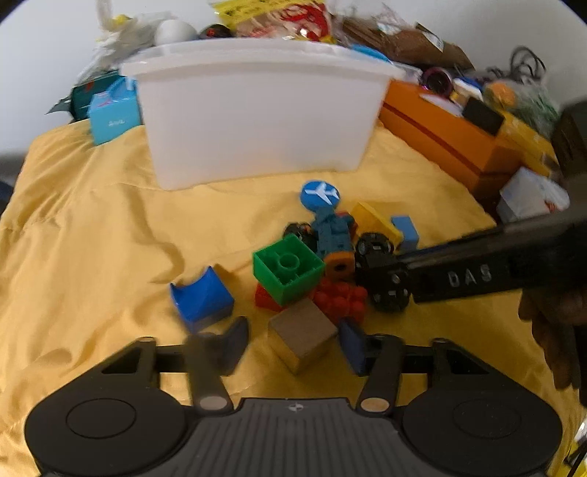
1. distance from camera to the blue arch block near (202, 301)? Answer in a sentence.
That's 6.5 inches.
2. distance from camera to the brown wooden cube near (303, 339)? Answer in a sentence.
That's 5.6 inches.
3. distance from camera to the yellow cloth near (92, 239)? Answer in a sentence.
That's 7.5 inches.
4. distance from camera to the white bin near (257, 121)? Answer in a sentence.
That's 9.0 inches.
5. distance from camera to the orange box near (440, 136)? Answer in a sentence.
That's 13.6 inches.
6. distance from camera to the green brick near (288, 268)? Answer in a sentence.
That's 6.3 inches.
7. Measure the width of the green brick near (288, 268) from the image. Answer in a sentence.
I'd estimate 1.4 inches.
